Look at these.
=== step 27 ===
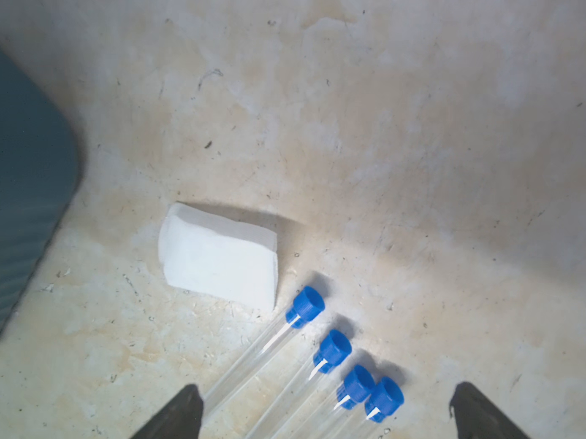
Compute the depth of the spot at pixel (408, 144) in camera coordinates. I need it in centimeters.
About 13.7 cm
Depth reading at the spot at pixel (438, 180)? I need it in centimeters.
About 13.4 cm
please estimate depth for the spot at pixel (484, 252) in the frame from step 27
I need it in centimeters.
About 13.2 cm
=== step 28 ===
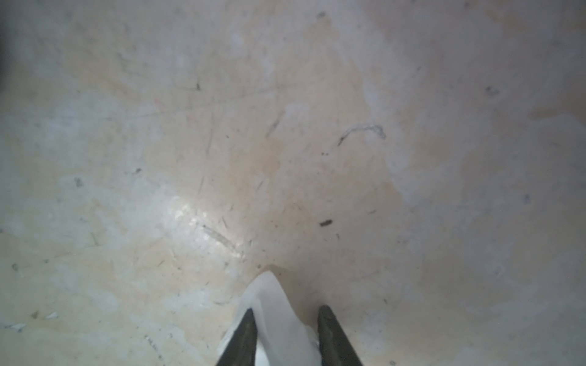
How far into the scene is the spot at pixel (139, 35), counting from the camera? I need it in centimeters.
About 6.7 cm
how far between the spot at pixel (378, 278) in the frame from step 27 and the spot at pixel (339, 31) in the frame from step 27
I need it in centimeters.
About 12.0 cm
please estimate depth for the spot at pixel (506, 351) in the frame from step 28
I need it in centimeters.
About 9.6 cm
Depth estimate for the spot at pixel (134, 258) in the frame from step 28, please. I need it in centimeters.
About 9.0 cm
